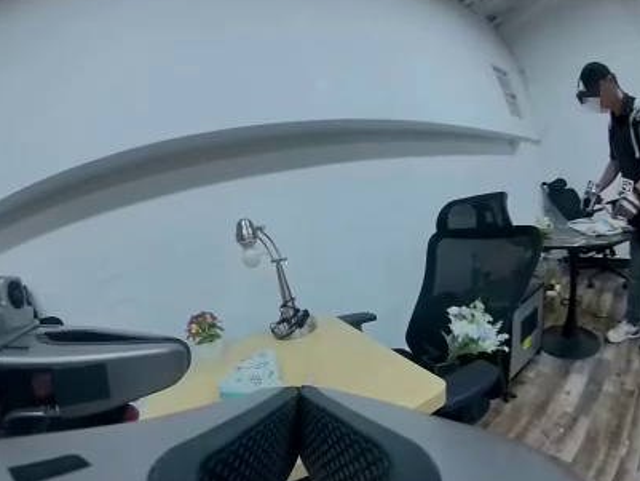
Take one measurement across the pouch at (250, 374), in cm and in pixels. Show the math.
Real size ≈ 12.9 cm
Edge pixels: (218, 383), (279, 366)
Size in the image = √((279 − 218)² + (383 − 366)²) = 63 px
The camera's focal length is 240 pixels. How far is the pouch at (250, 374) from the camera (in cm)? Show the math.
Depth = focal length × real size / size in the image = 240 × 12.9 / 63 = 49.1 cm
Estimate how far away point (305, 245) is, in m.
1.106
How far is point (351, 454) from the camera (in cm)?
6.7
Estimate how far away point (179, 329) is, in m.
0.922
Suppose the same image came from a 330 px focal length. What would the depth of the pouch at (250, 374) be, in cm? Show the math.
Depth = focal length × real size / size in the image = 330 × 12.9 / 63 = 67.6 cm
